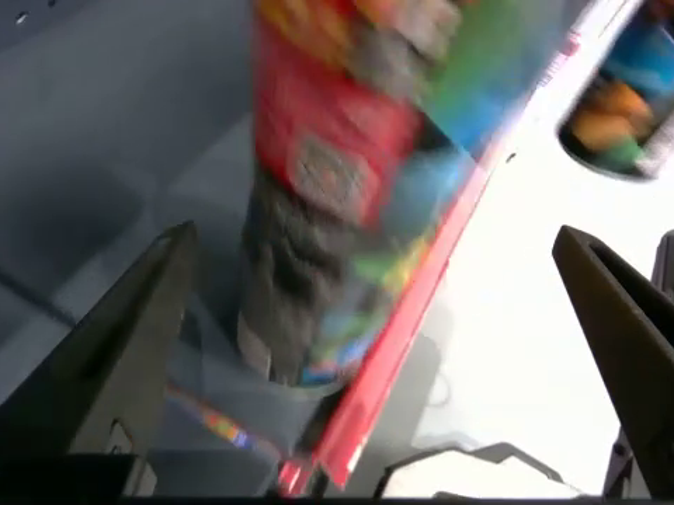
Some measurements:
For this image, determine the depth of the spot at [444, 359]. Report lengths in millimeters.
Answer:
1262 mm
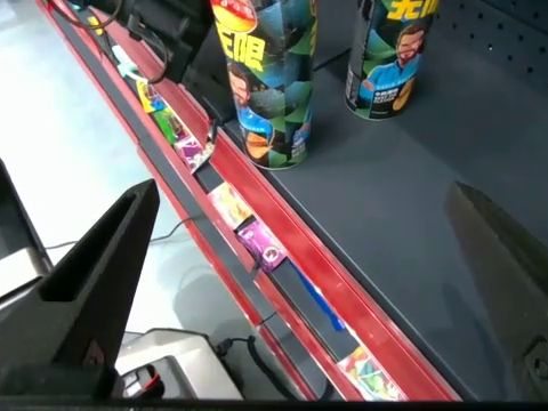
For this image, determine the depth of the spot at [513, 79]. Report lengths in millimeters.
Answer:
405 mm
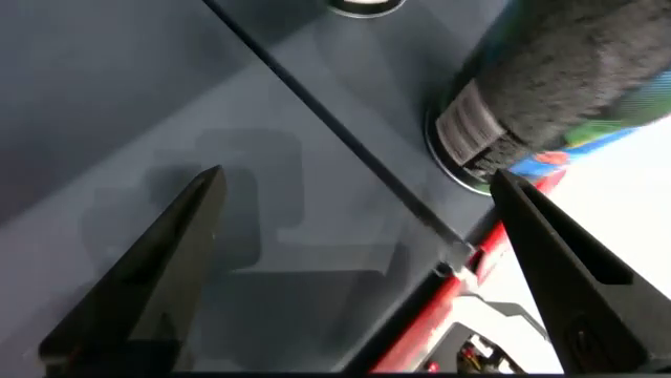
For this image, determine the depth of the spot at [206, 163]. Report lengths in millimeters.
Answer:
164 mm
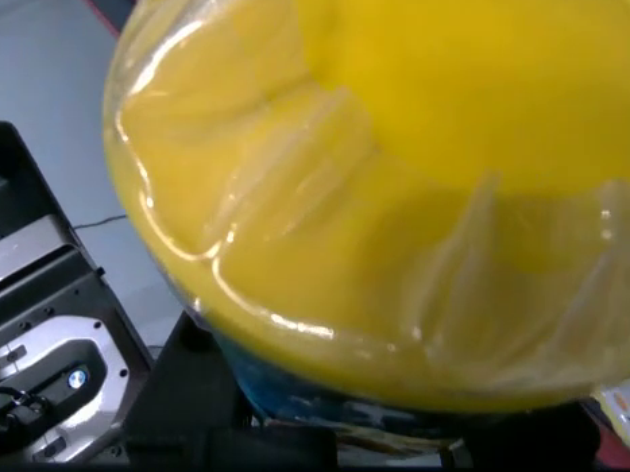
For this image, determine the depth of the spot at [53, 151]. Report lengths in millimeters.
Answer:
1679 mm
